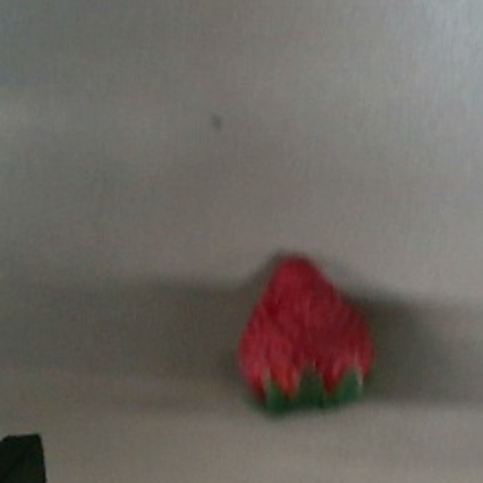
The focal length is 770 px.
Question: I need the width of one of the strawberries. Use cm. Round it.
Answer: Around 3 cm, I'd say.

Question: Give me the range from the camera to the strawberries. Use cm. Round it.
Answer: Around 18 cm.

